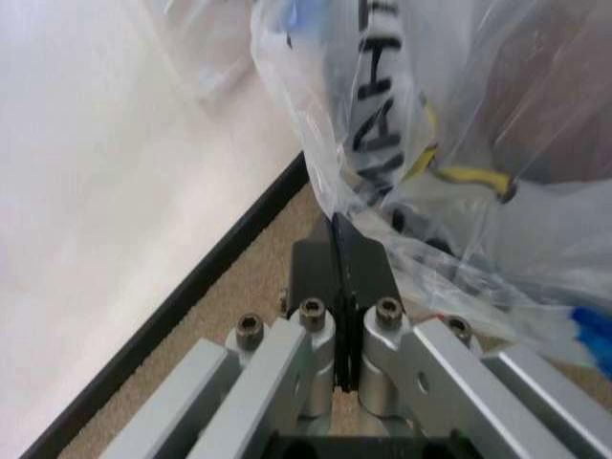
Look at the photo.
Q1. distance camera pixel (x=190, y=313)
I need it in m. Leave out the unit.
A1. 0.521

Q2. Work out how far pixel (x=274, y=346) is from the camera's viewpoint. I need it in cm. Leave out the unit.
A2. 7.7

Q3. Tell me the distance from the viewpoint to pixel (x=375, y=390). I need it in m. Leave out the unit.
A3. 0.098

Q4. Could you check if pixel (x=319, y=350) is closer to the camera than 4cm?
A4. No

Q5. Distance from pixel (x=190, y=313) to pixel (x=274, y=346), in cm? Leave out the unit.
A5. 48.6

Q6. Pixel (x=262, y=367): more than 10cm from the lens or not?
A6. No

